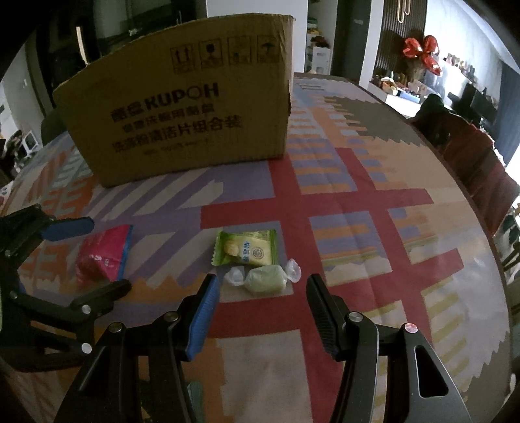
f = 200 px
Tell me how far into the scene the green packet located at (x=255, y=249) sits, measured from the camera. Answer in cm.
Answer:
roughly 14 cm
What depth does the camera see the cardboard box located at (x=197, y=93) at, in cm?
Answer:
roughly 13 cm
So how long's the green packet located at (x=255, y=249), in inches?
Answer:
roughly 2 in
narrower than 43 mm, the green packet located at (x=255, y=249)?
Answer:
yes
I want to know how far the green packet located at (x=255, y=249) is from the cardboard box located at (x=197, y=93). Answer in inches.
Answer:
roughly 5 in
